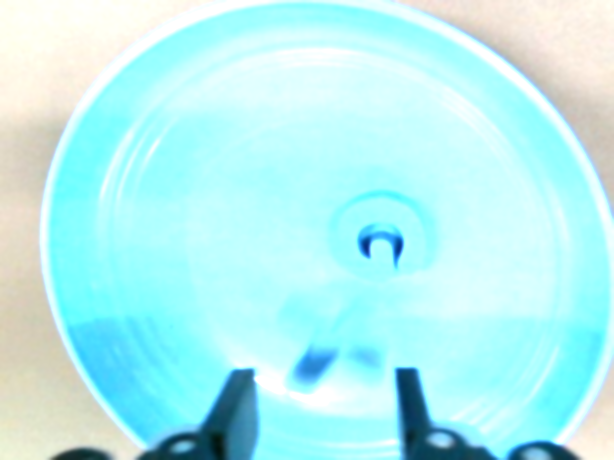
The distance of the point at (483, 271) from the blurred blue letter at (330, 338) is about 7cm.
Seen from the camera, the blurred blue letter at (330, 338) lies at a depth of 22cm.
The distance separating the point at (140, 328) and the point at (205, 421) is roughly 10cm.
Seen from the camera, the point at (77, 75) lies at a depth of 21cm.
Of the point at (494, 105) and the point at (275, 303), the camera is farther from the point at (275, 303).
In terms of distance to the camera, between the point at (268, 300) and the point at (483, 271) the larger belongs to the point at (268, 300).
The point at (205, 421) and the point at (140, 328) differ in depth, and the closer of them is the point at (205, 421).
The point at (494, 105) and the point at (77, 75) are 16cm apart.
